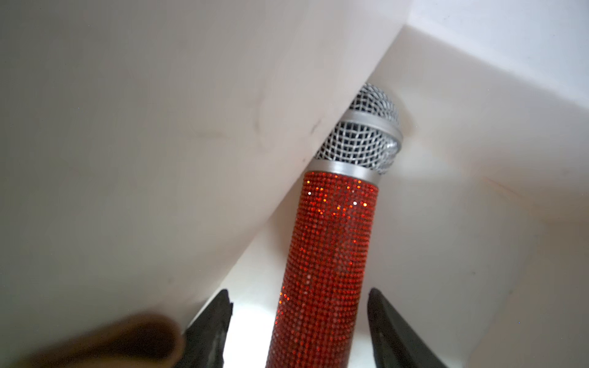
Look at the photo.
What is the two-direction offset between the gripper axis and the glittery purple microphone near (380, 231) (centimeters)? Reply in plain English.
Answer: I don't see the glittery purple microphone anywhere in the frame.
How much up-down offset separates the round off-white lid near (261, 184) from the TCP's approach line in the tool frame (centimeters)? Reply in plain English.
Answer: I can't answer that: there isn't a round off-white lid in the photo.
